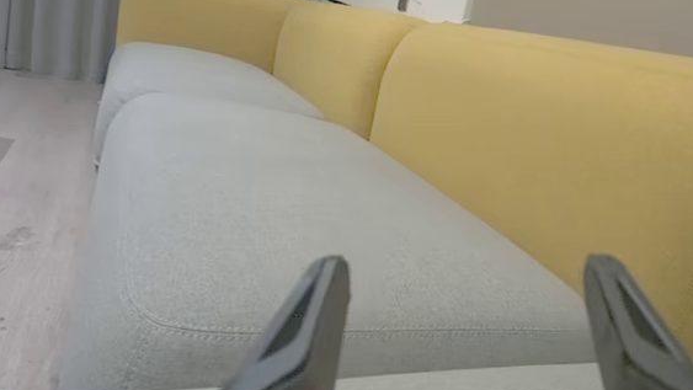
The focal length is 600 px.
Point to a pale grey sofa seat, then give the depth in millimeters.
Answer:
(266, 226), 685 millimeters

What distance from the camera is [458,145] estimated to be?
46.68 inches

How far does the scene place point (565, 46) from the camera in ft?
3.322

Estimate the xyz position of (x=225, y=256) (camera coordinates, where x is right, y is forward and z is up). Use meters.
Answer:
(-0.113, 0.604, -0.059)

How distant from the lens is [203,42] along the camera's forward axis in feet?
8.679

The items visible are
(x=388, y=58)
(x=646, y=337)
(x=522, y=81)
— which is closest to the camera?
(x=646, y=337)

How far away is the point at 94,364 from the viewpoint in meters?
0.530

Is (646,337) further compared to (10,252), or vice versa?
(10,252)

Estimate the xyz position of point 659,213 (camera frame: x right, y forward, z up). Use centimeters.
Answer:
(38.6, 69.3, -2.1)

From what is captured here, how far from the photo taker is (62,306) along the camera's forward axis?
1.152 m

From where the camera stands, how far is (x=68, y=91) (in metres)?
3.019

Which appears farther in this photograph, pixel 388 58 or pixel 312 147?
pixel 388 58

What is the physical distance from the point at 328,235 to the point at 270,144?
407 millimetres

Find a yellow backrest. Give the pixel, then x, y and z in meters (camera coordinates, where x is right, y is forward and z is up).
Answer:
(611,177), at (0.360, 0.778, 0.026)

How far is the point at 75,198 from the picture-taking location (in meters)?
1.685

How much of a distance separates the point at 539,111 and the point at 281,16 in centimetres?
189.8

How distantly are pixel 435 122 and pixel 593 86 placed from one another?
47.8cm

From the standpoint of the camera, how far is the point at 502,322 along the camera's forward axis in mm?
615

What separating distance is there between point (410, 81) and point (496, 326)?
37.35 inches
